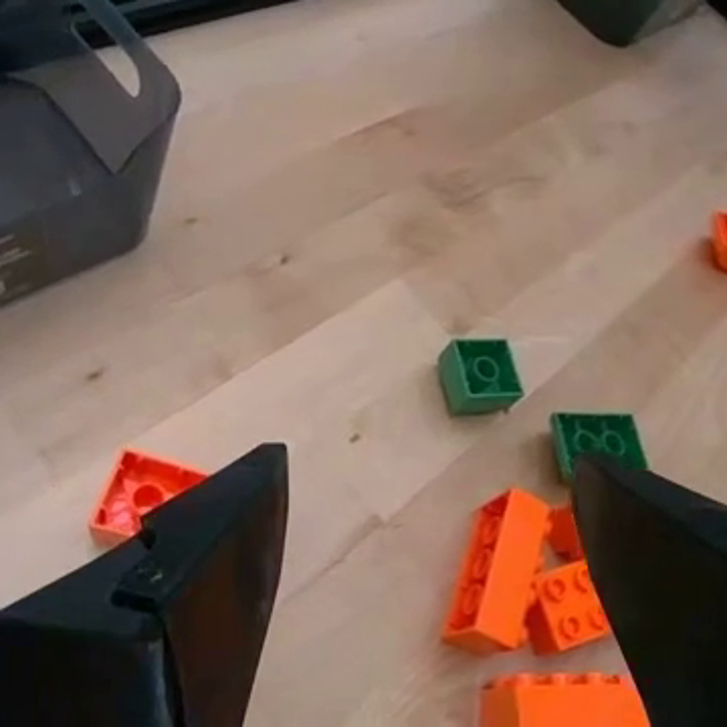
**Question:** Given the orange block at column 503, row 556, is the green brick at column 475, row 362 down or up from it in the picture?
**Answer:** Up.

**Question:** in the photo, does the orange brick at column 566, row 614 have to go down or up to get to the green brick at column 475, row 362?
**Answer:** Up.

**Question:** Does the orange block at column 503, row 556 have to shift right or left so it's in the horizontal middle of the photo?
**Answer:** Left.

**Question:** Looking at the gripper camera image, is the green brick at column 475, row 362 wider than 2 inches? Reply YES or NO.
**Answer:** NO.

